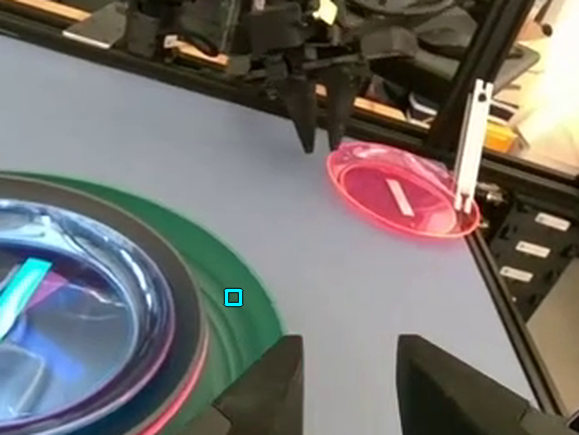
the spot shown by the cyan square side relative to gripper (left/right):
left
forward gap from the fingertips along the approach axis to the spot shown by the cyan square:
0.188m
